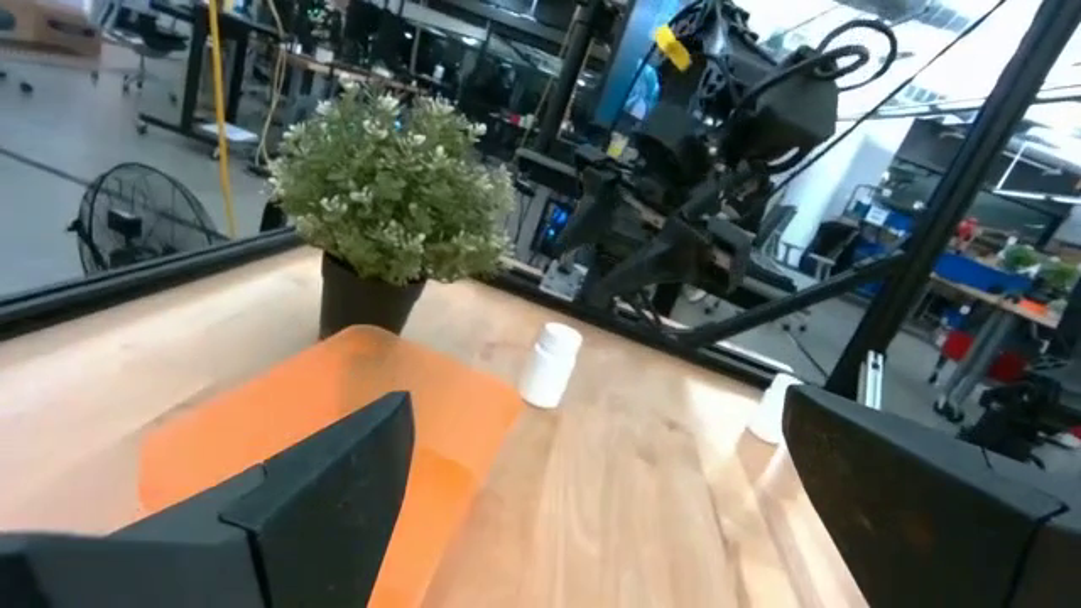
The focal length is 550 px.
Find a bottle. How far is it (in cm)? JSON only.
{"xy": [549, 365], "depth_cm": 48.9}
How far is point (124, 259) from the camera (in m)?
1.55
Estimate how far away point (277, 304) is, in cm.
50.5
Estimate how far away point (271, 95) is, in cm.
384.6
